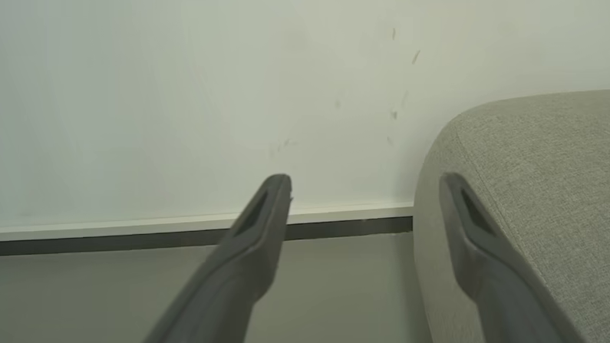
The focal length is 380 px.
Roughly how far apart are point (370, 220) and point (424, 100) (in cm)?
24.3

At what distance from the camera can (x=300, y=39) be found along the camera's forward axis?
52.6cm

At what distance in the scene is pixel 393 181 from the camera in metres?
0.629

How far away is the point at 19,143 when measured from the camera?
2.199 ft

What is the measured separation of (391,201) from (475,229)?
0.584 metres

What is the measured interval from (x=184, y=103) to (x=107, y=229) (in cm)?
30.3

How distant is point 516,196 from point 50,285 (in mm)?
793

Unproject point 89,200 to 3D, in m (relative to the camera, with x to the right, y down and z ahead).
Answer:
(-0.371, 0.051, 0.721)

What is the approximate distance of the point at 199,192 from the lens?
27.07 inches

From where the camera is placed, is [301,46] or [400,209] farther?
[400,209]

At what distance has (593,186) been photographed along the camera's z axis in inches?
9.49

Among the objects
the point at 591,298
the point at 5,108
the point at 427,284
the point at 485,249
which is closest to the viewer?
the point at 485,249

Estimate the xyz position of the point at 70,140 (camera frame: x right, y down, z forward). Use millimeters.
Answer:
(-367, -48, 658)

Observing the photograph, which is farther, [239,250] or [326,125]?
[326,125]

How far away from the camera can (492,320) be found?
0.220 feet

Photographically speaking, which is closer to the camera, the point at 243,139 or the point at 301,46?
the point at 301,46

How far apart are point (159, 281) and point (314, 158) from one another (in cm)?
35.3

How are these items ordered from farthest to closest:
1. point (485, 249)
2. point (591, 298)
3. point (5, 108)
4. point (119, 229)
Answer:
point (119, 229) → point (5, 108) → point (591, 298) → point (485, 249)

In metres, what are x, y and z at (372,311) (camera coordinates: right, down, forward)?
(0.107, 0.223, 0.573)

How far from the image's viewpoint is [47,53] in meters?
0.583

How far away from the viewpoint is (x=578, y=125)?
307mm

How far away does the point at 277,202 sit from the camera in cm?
10.0

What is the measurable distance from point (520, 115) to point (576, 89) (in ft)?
0.834
